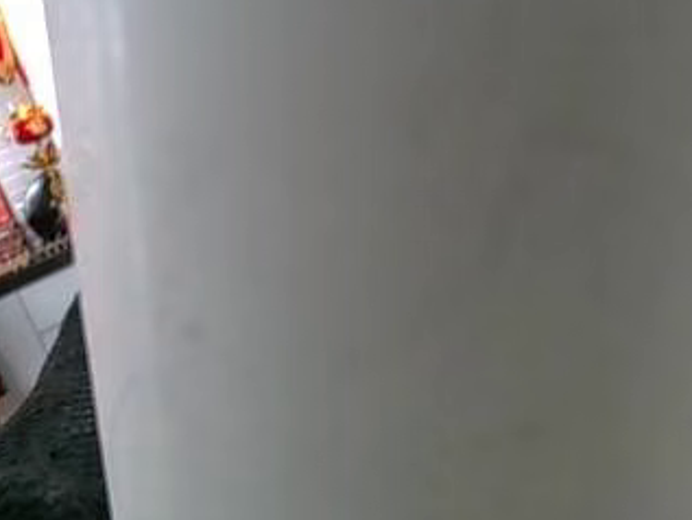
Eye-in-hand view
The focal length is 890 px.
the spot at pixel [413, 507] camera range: 2.3 inches
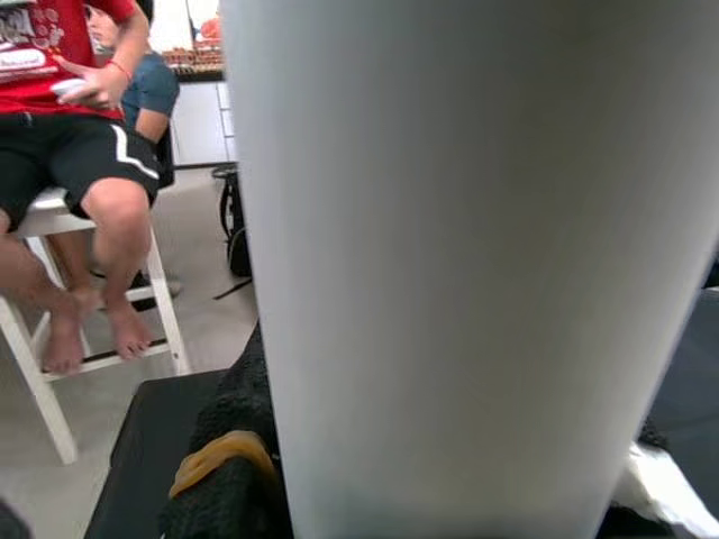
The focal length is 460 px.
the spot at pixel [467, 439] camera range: 2.6 inches
